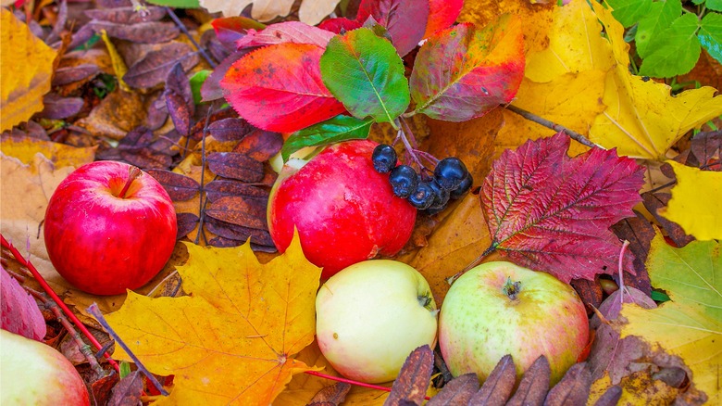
Q1. The twig @ (551, 125): how wide? [cm]
A1. 0.3 centimetres.

Q2. Set the gripper width for the green apple @ (511, 321): how wide is it? [cm]
A2. 6.7 centimetres.

Q3. Could a parallel gripper set to 5 centimetres close around the green leaf @ (366, 75)? Return a boolean.
A3. True

Q4. The crimson serrated leaf @ (561, 207): how wide? [cm]
A4. 7.3 centimetres.

Q5. what depth is the twig @ (551, 125) at
[cm]
A5. 46.5 centimetres.

